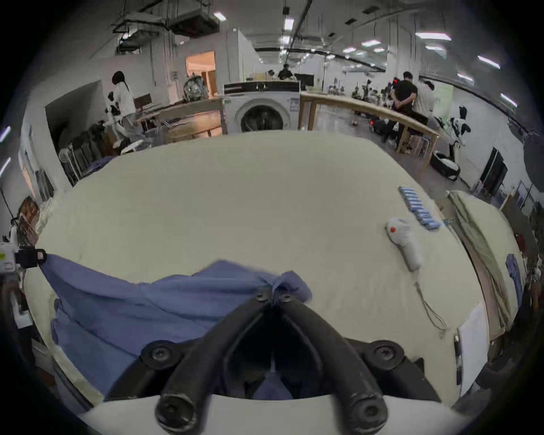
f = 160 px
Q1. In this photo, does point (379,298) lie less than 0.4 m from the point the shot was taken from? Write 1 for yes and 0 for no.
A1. 1

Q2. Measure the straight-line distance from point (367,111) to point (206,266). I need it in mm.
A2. 1549 mm

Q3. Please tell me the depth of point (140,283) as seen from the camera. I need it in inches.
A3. 8.6 in

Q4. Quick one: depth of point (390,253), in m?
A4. 0.272 m

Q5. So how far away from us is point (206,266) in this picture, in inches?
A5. 10.4 in

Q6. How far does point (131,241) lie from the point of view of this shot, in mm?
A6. 294 mm

